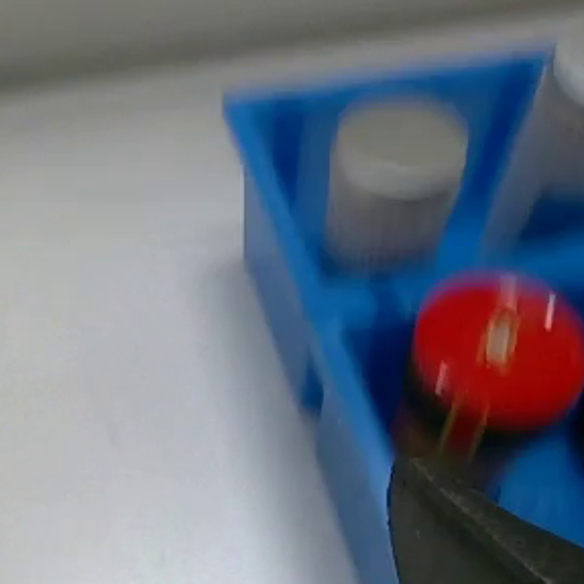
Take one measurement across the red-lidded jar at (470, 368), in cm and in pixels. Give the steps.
Actual size: about 6.2 cm
Edge pixels: (411, 344), (569, 408)
Size in the image = sqrt((569 - 411)^2 + (408 - 344)^2) = 170 px
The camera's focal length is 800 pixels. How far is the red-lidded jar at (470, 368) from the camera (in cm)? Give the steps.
Depth = focal length * actual size / size in the image = 800 * 6.2 / 170 = 29.2 cm
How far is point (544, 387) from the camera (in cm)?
29.4
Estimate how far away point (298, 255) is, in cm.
36.8
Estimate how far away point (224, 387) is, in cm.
46.1
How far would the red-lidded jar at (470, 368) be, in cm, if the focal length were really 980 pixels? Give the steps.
Depth = focal length * actual size / size in the image = 980 * 6.2 / 170 = 35.7 cm
